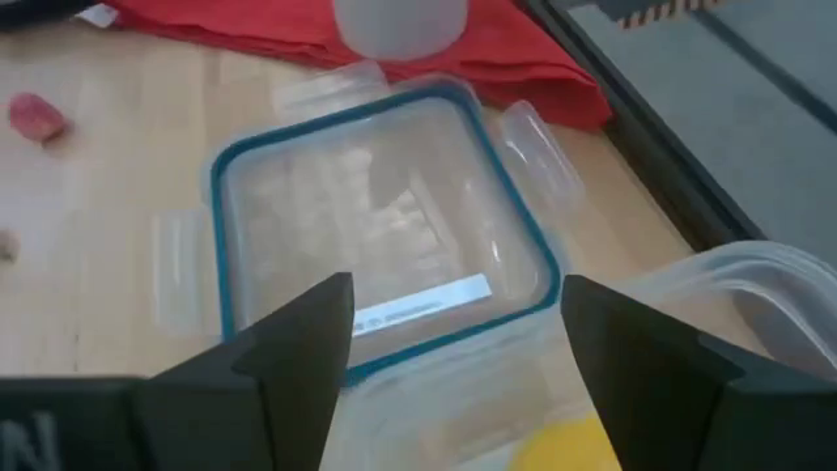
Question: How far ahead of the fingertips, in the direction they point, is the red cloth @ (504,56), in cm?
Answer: 19.6 centimeters forward.

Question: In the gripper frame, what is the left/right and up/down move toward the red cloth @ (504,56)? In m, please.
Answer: The gripper should go 0.044 meters to the right and 0.067 meters up.

